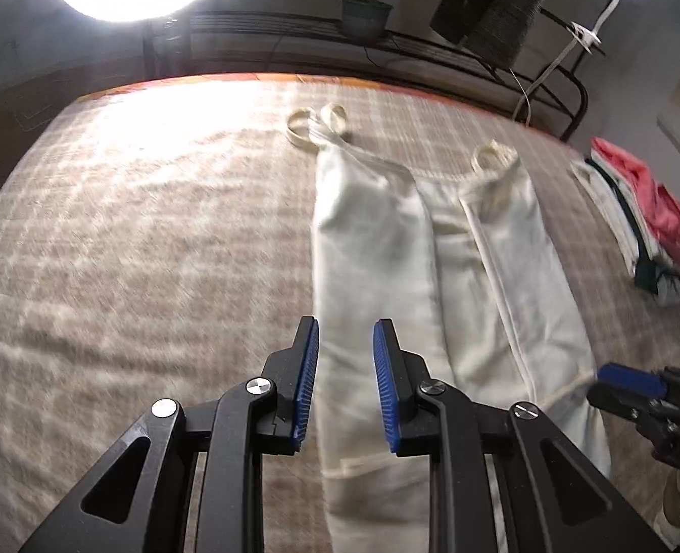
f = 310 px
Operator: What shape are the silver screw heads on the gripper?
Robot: Round
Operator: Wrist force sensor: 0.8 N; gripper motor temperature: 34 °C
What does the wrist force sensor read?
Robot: The wrist force sensor reads 0.8 N.
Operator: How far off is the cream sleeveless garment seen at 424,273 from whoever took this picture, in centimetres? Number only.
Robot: 20.4
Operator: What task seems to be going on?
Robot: The robot seems to be about to fold or straighten a piece of clothing laid out flat.
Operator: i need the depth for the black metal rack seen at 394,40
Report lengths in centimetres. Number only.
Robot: 76.0
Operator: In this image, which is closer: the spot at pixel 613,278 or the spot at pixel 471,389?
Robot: spot at pixel 471,389
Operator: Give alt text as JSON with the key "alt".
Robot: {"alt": "Black and blue gripper jaws over a cream garment laid on a checked cloth, with folded fabric to the right"}
